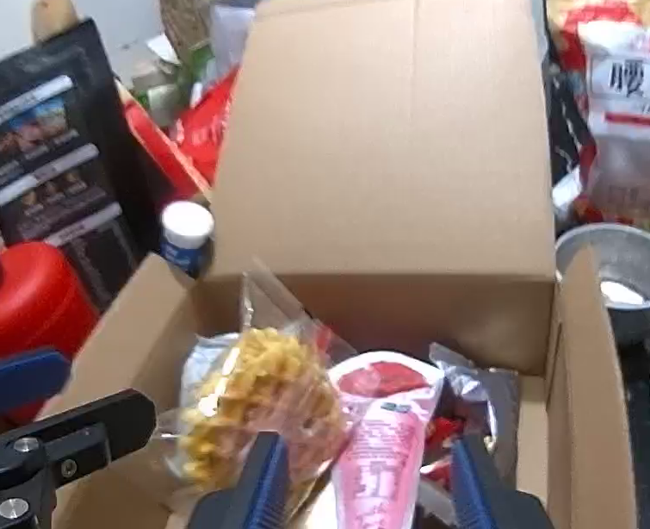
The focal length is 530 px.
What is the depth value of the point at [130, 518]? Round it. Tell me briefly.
Looks like 27 cm.
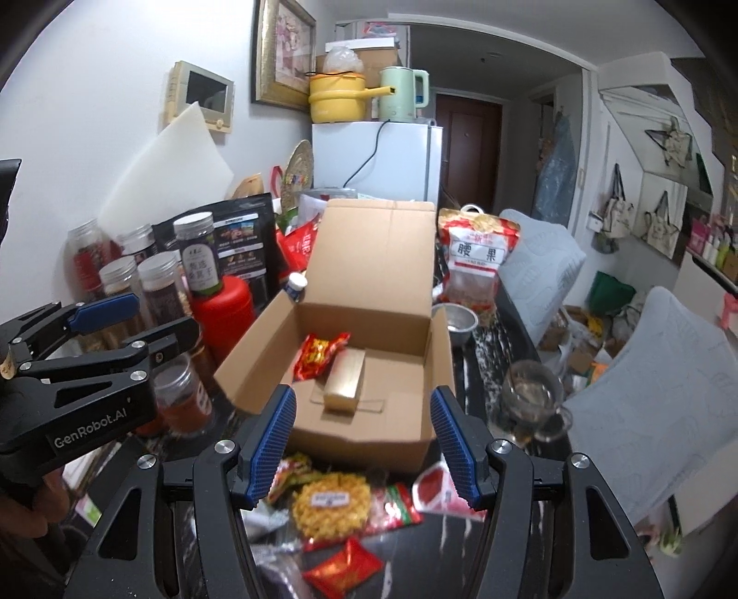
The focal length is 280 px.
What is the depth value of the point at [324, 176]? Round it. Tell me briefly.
Looks like 105 cm.
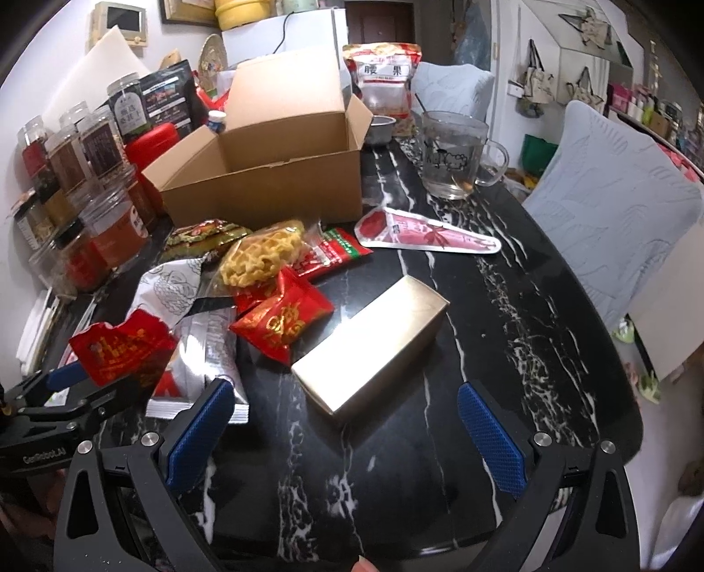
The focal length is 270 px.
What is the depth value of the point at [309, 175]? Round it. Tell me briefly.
Looks like 25 cm.
